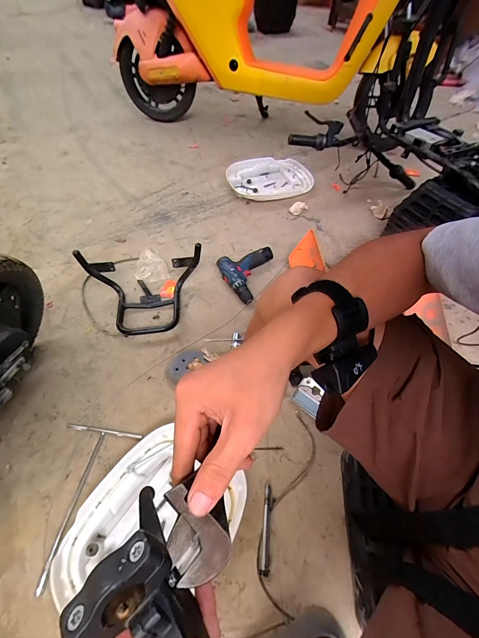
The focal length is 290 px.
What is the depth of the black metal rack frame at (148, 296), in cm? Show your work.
Edge pixels: (72, 254), (200, 254)
Physical size across the view: about 36.5 cm
Size in pixels = 200 - 72 = 128 px
Distance = focal length * physical size / size in pixels = 290 * 36.5 / 128 = 82.7 cm
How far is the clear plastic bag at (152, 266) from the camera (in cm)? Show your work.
Edge pixels: (134, 274), (169, 274)
Physical size across the view: about 11.9 cm
Size in pixels = 169 - 134 = 35 px
Distance = focal length * physical size / size in pixels = 290 * 11.9 / 35 = 98.6 cm
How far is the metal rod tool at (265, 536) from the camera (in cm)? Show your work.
Edge pixels: (267, 483), (263, 577)
Physical size across the view: about 18.8 cm
Size in pixels = sqrt((267 - 263)^2 + (577 - 483)^2) = 94 px
Distance = focal length * physical size / size in pixels = 290 * 18.8 / 94 = 58.0 cm
